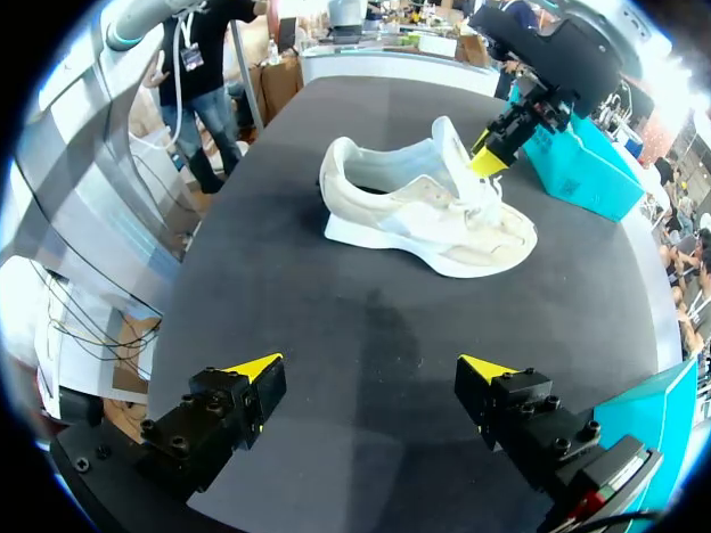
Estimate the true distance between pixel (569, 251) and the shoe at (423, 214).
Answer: I'd say 31.1 centimeters.
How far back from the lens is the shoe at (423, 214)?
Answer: 23.4 centimeters, roughly.
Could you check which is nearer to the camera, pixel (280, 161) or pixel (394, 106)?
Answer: Pixel (280, 161) is closer to the camera.
